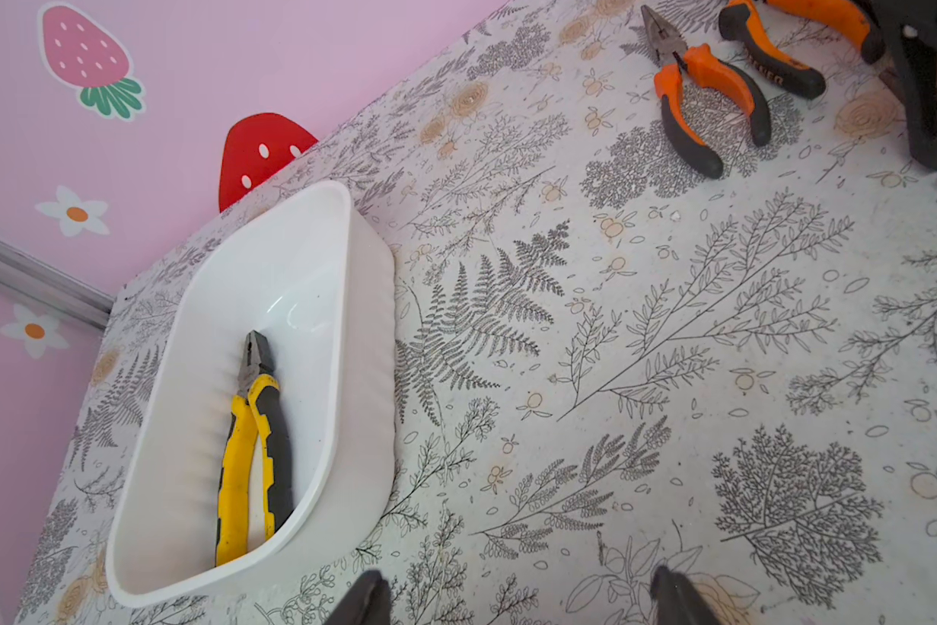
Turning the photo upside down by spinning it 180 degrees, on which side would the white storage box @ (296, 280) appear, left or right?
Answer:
right
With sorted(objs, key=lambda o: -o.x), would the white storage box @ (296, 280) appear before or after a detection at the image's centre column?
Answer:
after
